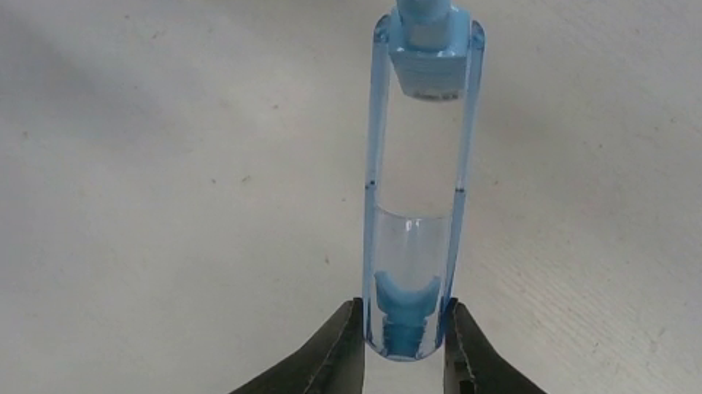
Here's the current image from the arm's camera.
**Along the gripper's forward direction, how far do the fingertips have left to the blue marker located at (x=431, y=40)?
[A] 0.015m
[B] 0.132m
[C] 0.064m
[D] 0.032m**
[D]

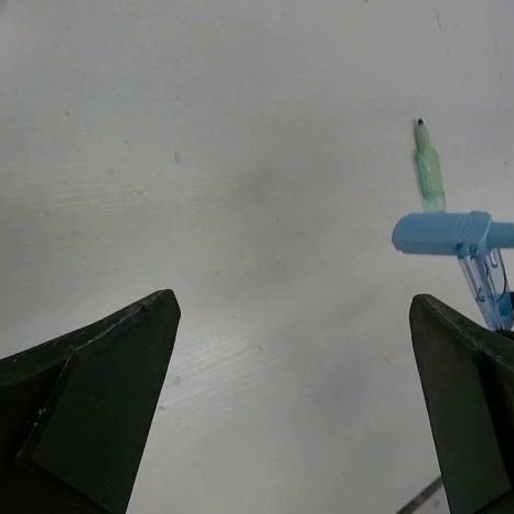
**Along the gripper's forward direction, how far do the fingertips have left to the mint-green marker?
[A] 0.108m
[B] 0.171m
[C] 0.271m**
[C]

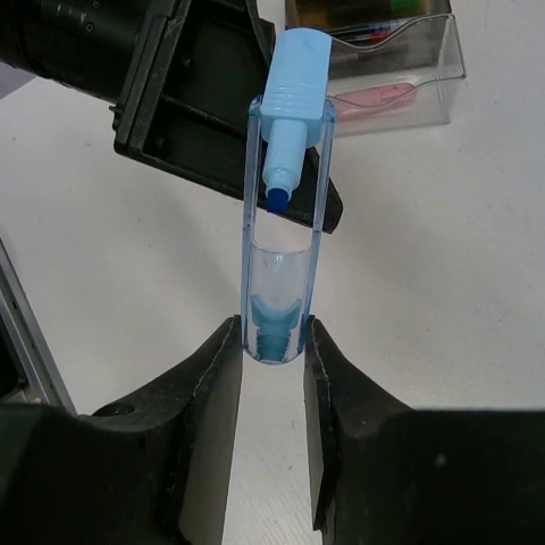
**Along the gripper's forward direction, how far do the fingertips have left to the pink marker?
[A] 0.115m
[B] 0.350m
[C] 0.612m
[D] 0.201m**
[B]

